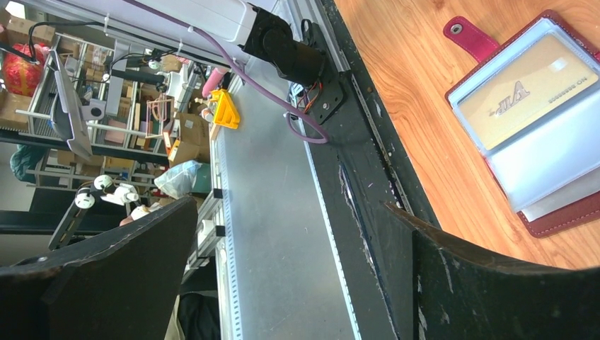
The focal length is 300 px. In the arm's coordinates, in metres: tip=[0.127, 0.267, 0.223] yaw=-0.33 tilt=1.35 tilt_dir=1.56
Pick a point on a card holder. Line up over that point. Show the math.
Card holder: pixel (580, 212)
Spot straight below the gripper: (489, 230)
Error right in the image: about 0.064 m
Error up in the image: about 0.006 m
Image right, in the arm's axes = (cos(yaw), sin(yaw)) = (cos(-0.33), sin(-0.33)) = (0.946, -0.324)
Image up, in the arm's axes = (-sin(yaw), cos(yaw)) = (0.324, 0.946)
Move = error right * image right + error up * image up = 0.064 * (0.946, -0.324) + 0.006 * (0.324, 0.946) = (0.062, -0.015) m
Goal = tip + move = (0.127, 0.267) + (0.062, -0.015) = (0.189, 0.252) m
Distance to move = sqrt(0.062^2 + (-0.015)^2) = 0.064 m
Lined up to begin with (within 0.02 m)? 0.064 >= 0.02, so no
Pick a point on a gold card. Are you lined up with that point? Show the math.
Gold card: pixel (546, 76)
Spot straight below the gripper: (489, 230)
Error right in the image: about 0.069 m
Error up in the image: about 0.111 m
Image right, in the arm's axes = (cos(yaw), sin(yaw)) = (cos(-0.33), sin(-0.33)) = (0.946, -0.324)
Image up, in the arm's axes = (-sin(yaw), cos(yaw)) = (0.324, 0.946)
Move = error right * image right + error up * image up = 0.069 * (0.946, -0.324) + 0.111 * (0.324, 0.946) = (0.101, 0.083) m
Goal = tip + move = (0.127, 0.267) + (0.101, 0.083) = (0.228, 0.350) m
Distance to move = sqrt(0.101^2 + 0.083^2) = 0.131 m
Lined up (within 0.02 m)? 0.131 >= 0.02, so no
